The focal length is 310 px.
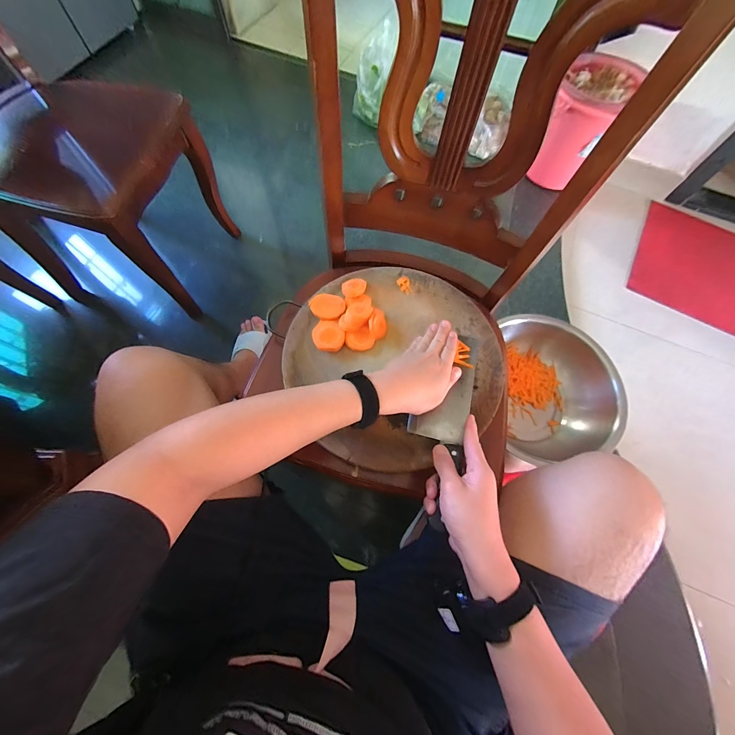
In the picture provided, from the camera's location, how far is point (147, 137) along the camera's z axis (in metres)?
0.730

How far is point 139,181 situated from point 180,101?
27.5 centimetres

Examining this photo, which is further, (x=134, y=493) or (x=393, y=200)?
(x=393, y=200)

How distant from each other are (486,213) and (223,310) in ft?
2.990

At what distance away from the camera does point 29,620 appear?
0.166m

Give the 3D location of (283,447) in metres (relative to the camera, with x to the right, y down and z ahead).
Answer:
(-0.085, 0.081, 0.314)

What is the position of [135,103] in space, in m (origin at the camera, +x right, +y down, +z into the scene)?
(-0.535, -0.610, 0.714)

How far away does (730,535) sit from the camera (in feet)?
3.572

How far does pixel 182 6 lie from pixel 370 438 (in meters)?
2.771

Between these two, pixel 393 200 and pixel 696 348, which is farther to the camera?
pixel 696 348

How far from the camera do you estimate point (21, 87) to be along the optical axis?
77.1 cm

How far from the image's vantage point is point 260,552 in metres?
0.401

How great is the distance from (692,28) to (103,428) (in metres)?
0.705

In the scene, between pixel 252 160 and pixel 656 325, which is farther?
pixel 252 160

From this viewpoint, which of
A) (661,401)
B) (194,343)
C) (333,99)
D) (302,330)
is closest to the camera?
(333,99)

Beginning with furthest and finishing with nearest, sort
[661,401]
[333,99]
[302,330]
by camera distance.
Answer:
1. [661,401]
2. [302,330]
3. [333,99]

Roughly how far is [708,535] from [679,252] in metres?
1.136

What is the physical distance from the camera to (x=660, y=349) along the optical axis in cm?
114.7

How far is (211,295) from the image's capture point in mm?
1089

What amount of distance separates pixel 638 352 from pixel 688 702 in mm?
989

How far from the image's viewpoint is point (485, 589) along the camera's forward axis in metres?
0.311

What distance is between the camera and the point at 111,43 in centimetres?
173.4

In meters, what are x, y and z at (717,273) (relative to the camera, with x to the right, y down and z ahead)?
(1.506, -0.405, 1.328)
